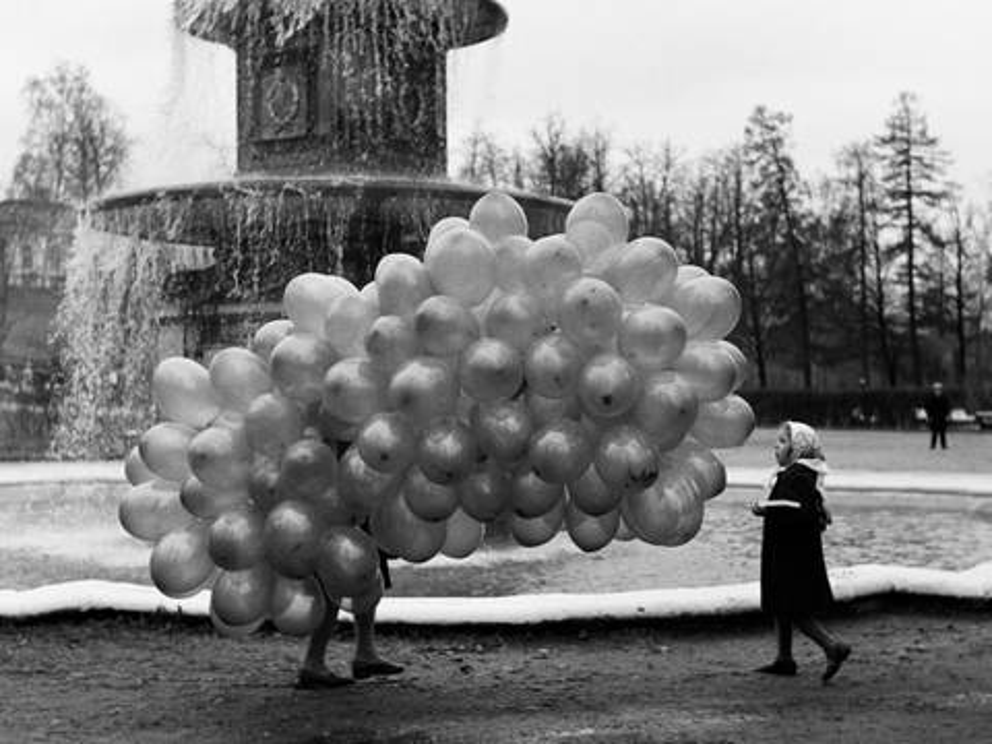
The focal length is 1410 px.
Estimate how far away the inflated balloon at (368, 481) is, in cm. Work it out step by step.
Opposite edges: (343, 454), (393, 492)
Actual span ≈ 22.9 cm
Apparent span = sqrt((393 - 343)^2 + (492 - 454)^2) = 63 px
Distance = focal length * actual span / apparent span = 1410 * 22.9 / 63 = 512.5 cm
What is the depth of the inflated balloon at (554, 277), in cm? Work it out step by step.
Opposite edges: (552, 235), (552, 313)
Actual span ≈ 28.8 cm
Apparent span = 313 - 235 = 78 px
Distance = focal length * actual span / apparent span = 1410 * 28.8 / 78 = 520.6 cm
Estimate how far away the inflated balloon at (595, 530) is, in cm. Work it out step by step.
Opposite edges: (564, 523), (620, 523)
Actual span ≈ 21.7 cm
Apparent span = 620 - 564 = 56 px
Distance = focal length * actual span / apparent span = 1410 * 21.7 / 56 = 546.4 cm
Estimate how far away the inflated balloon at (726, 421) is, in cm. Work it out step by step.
Opposite edges: (692, 429), (754, 428)
Actual span ≈ 24.6 cm
Apparent span = sqrt((754 - 692)^2 + (429 - 428)^2) = 62 px
Distance = focal length * actual span / apparent span = 1410 * 24.6 / 62 = 559.5 cm
